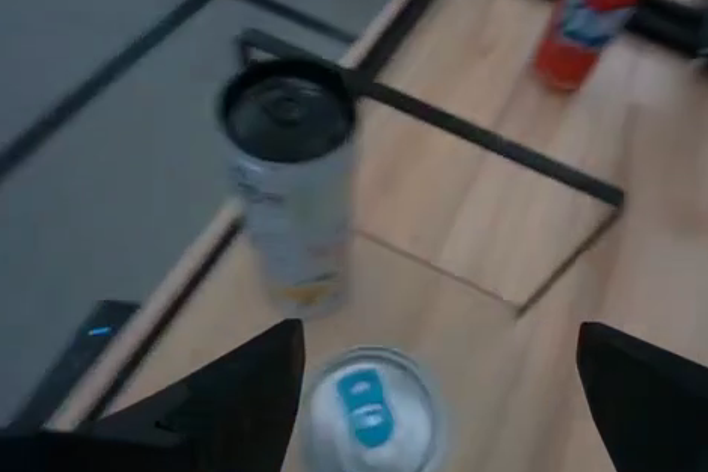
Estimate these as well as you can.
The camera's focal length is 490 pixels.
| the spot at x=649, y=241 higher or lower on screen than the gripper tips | higher |
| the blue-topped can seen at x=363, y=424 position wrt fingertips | left 0.025m, down 0.048m, forward 0.034m |
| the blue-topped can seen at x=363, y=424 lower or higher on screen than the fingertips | lower |
